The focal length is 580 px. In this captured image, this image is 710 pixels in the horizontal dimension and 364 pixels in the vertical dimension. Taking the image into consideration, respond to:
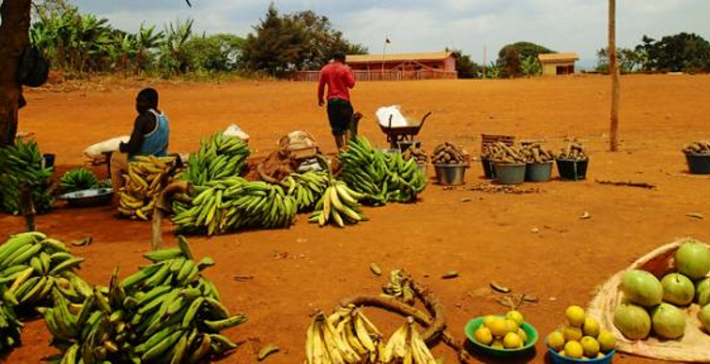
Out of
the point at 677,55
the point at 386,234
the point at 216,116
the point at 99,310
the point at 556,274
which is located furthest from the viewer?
the point at 677,55

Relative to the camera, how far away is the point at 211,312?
12.7 ft

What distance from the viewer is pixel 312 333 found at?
3105 mm

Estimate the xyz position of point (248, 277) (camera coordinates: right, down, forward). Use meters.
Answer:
(-0.99, 0.89, 5.35)

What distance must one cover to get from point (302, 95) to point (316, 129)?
844 centimetres

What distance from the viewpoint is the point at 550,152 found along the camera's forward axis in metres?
10.1

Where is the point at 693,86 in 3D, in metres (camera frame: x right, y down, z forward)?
(16.27, -4.60, 27.77)

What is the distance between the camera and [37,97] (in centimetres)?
2530

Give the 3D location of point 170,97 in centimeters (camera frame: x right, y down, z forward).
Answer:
(-850, -388, 2667)

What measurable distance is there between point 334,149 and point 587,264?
32.7ft

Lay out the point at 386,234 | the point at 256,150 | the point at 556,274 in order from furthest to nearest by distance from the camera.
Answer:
the point at 256,150, the point at 386,234, the point at 556,274

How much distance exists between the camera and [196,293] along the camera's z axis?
3639 millimetres

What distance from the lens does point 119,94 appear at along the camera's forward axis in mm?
27062

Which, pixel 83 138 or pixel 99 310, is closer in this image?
pixel 99 310

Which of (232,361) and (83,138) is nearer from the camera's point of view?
(232,361)

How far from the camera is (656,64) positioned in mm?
53031

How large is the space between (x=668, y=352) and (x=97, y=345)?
141 inches

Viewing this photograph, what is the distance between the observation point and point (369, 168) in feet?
26.9

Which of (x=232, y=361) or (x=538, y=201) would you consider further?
(x=538, y=201)

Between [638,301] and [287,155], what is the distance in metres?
5.77

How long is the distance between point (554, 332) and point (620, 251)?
7.84ft

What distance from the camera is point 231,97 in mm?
26844

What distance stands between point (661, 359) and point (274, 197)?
4470 millimetres
